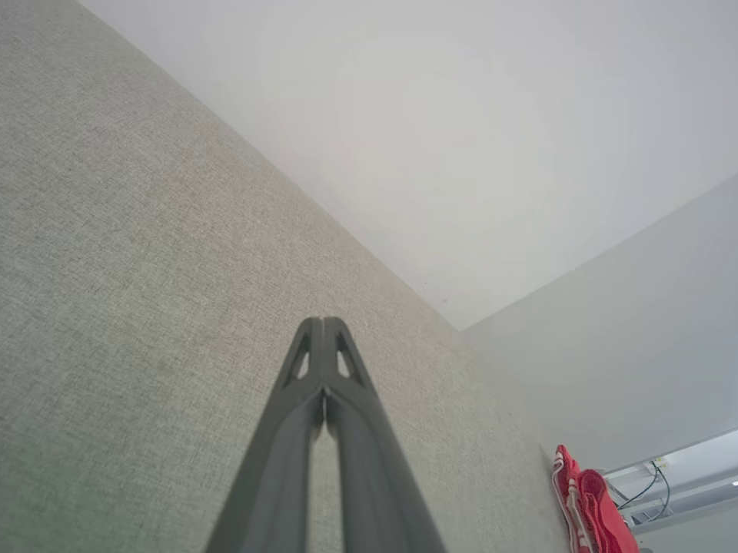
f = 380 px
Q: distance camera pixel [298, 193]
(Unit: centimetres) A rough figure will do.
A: about 42 cm
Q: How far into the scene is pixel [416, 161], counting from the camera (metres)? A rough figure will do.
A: about 0.61 m
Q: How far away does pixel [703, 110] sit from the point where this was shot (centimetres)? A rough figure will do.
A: about 57 cm
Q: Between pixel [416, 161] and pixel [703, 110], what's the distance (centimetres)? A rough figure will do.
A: about 42 cm
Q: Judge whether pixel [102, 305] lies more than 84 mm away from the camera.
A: yes
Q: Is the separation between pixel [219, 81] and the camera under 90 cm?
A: yes
